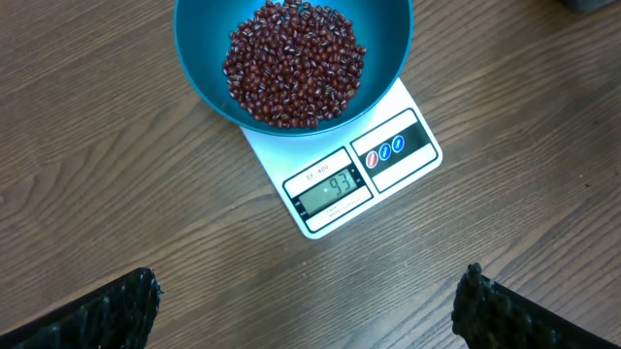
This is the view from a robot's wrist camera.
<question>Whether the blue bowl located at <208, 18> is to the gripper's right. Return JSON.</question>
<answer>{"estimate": false}</answer>
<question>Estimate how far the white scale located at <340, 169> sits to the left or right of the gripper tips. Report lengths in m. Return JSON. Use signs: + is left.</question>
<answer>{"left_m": -0.026}</answer>
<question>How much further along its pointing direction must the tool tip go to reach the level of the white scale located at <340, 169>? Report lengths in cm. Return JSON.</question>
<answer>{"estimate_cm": 19.4}</answer>
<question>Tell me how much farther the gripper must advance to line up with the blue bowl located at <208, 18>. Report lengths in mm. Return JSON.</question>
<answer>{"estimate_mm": 208}</answer>
